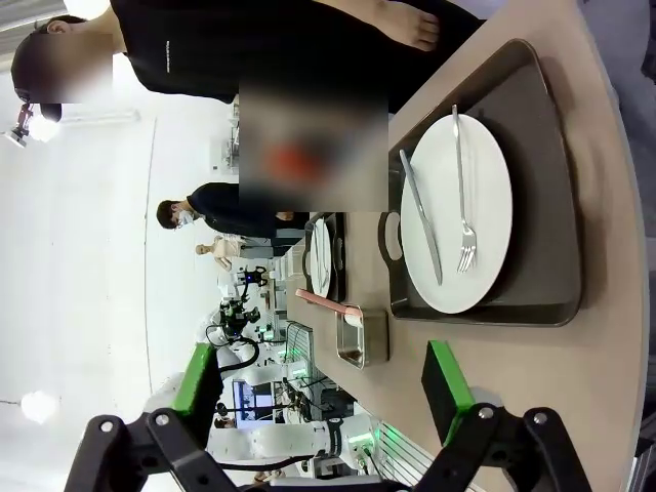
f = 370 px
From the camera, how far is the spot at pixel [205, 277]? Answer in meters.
Roughly 4.309 m.
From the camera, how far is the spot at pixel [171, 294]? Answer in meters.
Roughly 4.161 m.
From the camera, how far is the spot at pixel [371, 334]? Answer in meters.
Roughly 0.680 m.
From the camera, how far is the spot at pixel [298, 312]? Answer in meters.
Roughly 2.489 m.
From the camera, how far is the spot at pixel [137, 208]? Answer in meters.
Roughly 3.958 m.
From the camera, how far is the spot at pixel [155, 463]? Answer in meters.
Roughly 0.090 m.
